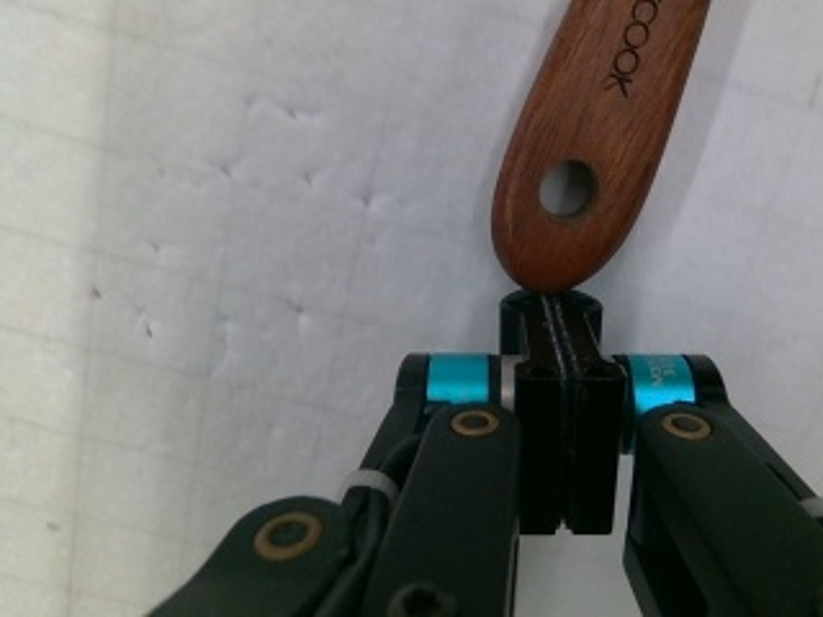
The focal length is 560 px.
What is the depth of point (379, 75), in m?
0.10
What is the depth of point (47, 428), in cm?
11.4
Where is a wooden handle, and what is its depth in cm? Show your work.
Position in the image: (595, 122)
Edge pixels: (523, 108), (660, 161)
Apparent size = √((660 − 523)² + (161 − 108)²) = 147 px
Actual size ≈ 2.2 cm
Depth = focal length × actual size ÷ apparent size = 560 × 2.2 ÷ 147 = 8.4 cm
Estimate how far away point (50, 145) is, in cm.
9.9
